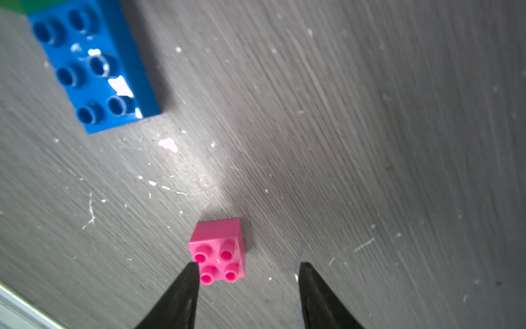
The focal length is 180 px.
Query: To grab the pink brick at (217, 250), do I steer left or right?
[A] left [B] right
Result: A
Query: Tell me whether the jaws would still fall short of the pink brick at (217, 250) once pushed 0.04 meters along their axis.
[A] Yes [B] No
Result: B
